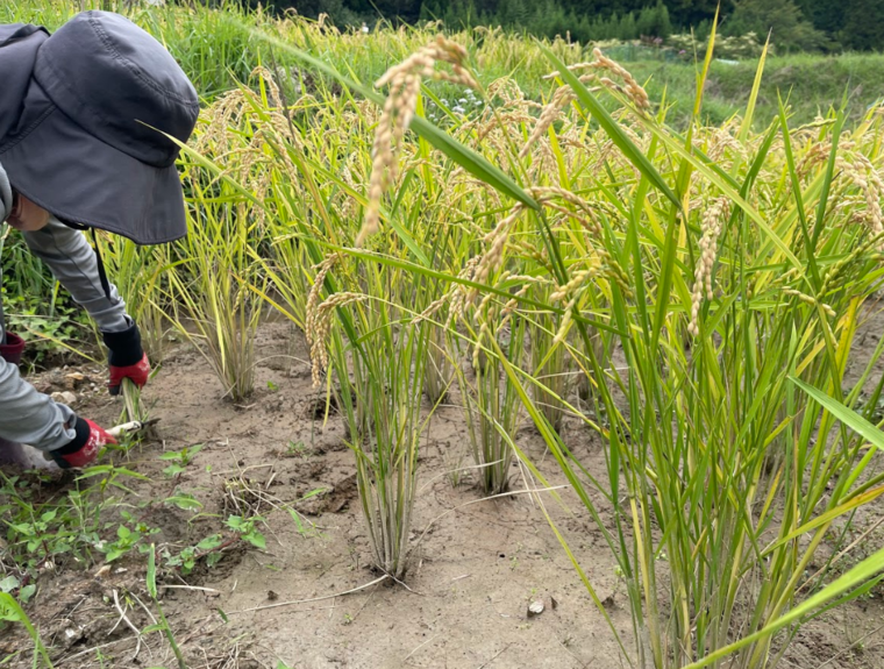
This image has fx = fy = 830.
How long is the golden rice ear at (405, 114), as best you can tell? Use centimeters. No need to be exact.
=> about 19 cm
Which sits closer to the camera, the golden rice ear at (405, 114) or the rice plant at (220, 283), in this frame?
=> the golden rice ear
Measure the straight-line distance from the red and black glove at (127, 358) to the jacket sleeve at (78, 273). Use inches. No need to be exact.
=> about 9 in
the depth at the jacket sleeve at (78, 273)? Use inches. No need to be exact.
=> about 73 in
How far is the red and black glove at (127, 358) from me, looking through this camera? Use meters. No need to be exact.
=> about 1.84 m
